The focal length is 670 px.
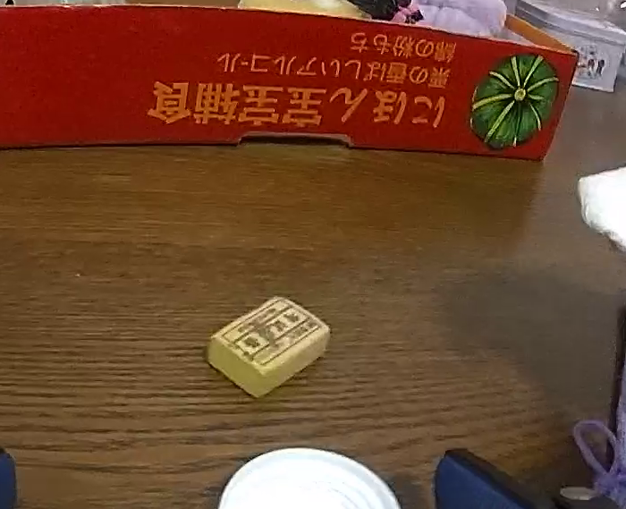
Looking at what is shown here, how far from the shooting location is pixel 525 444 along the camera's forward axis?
0.189m

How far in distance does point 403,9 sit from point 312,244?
19.0cm

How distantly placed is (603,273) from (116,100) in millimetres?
236

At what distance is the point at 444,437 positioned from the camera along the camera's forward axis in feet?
0.608

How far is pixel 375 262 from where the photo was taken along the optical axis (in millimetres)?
258

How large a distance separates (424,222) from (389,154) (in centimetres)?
7.0

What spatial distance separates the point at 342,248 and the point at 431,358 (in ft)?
0.215

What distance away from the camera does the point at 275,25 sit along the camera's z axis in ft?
0.960

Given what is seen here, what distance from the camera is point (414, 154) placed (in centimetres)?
35.6

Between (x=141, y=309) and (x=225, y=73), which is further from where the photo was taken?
(x=225, y=73)

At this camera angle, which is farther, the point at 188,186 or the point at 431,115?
the point at 431,115

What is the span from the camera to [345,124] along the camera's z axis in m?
0.336

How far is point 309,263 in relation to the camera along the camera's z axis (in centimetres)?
25.0

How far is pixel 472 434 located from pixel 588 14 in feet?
1.886

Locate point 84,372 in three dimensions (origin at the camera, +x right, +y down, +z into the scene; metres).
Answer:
(-0.066, 0.034, 0.182)

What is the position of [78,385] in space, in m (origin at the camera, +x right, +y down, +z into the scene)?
(-0.066, 0.037, 0.178)

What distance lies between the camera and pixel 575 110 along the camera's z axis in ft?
1.661

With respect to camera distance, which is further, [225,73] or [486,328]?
[225,73]

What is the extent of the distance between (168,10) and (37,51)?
6.1 cm

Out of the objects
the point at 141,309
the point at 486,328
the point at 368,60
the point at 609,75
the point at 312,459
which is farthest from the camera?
the point at 609,75

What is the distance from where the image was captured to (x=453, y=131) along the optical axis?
356 mm

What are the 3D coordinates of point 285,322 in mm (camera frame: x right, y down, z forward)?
(-8, 20, 198)

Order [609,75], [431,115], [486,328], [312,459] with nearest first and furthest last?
[312,459]
[486,328]
[431,115]
[609,75]
